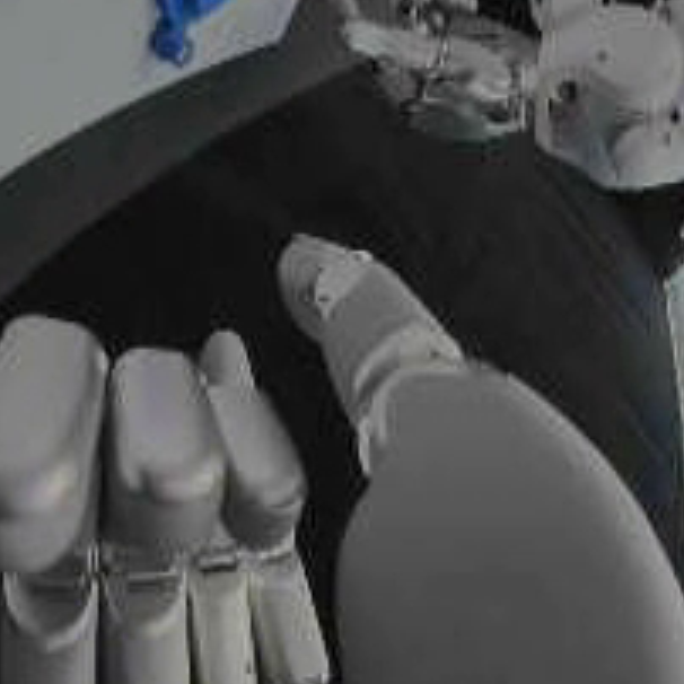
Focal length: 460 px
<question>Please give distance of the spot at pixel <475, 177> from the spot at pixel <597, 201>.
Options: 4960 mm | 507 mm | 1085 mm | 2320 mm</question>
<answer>1085 mm</answer>
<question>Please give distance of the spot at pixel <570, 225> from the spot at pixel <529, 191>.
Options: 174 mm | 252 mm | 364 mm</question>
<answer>252 mm</answer>
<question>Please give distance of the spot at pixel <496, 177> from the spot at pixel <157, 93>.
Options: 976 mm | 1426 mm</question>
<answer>1426 mm</answer>
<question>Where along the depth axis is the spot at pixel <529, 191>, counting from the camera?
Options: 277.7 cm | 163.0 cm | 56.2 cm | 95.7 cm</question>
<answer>163.0 cm</answer>
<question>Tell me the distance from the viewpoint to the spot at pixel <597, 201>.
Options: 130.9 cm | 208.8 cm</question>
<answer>208.8 cm</answer>
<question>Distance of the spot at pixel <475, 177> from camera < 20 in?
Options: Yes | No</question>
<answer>No</answer>
